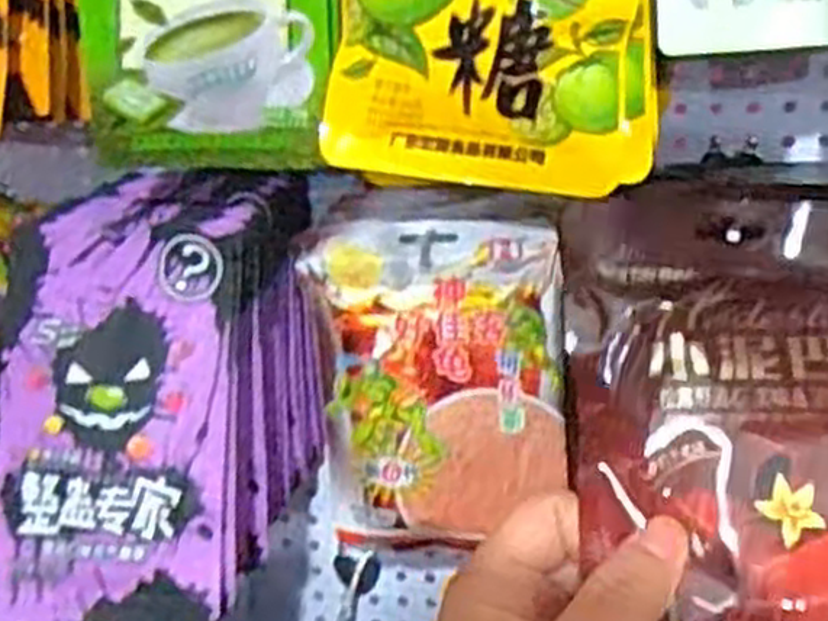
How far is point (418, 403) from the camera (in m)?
0.444
